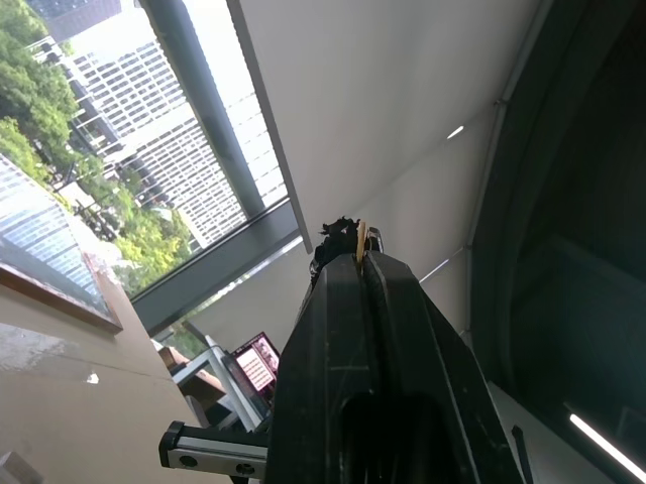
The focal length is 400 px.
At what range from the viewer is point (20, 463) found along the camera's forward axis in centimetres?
25.3

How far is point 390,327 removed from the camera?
6.6cm

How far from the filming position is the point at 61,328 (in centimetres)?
44.8

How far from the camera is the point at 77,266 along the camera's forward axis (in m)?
0.592

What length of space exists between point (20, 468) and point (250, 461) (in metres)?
0.204

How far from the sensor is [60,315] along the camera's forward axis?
1.542ft

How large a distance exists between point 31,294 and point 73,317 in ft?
0.256

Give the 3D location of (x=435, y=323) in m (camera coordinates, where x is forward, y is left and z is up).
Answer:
(0.070, -0.020, -0.014)

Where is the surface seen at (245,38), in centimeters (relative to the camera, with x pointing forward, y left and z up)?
(91.6, 17.6, 47.2)

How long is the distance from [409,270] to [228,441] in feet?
0.370

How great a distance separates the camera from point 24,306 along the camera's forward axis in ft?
1.338

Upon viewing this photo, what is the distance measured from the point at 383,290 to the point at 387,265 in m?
0.012

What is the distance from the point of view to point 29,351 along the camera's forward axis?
0.357m

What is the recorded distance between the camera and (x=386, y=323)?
0.222 feet

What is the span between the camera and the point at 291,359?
0.213ft

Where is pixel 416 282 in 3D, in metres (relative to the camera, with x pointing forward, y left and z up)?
(0.077, -0.018, -0.008)
